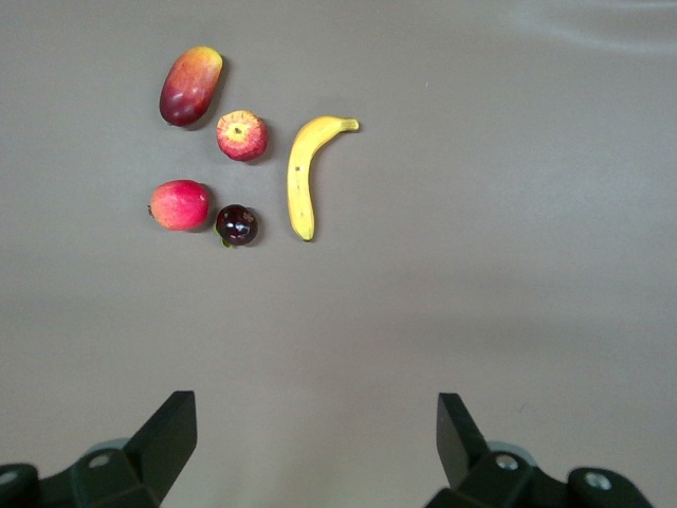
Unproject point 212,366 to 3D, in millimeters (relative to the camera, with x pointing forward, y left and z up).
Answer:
(664, 211, -176)

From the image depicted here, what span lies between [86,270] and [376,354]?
0.483m

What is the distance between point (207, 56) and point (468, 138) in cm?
39.5

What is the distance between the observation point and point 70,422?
0.682 m

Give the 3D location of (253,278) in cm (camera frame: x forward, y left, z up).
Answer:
(64.7, 14.0, -3.2)

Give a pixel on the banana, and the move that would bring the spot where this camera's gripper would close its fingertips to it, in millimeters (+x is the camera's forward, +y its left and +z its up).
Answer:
(303, 175), offset (427, 46, 182)

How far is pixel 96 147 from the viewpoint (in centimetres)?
63.1

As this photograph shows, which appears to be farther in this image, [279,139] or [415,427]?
[415,427]

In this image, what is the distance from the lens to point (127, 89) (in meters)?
0.621

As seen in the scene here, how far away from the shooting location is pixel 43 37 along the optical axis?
61.5 cm

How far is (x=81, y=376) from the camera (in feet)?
2.205

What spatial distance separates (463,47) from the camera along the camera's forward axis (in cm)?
60.2

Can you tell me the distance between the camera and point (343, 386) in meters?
0.662

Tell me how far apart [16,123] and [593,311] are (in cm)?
94.5

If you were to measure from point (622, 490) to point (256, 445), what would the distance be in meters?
0.670

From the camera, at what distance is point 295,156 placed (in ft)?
1.927

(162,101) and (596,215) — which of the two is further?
(596,215)
